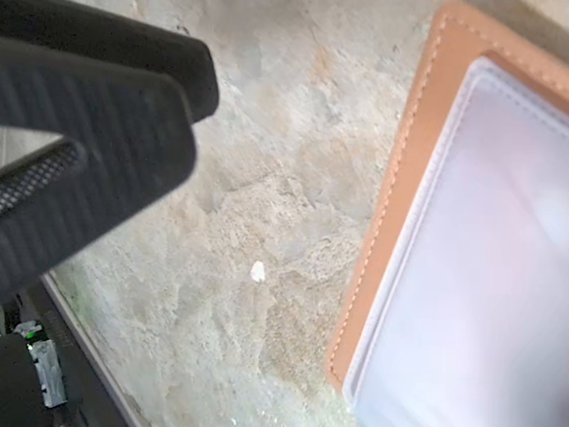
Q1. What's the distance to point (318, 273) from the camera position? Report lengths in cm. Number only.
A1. 16.9

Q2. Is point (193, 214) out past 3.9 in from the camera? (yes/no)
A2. yes

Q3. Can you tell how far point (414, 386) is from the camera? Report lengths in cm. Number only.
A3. 13.7

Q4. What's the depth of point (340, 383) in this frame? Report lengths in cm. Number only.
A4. 16.7

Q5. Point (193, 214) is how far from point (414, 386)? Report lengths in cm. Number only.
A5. 12.1

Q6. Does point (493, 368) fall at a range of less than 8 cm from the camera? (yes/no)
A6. no

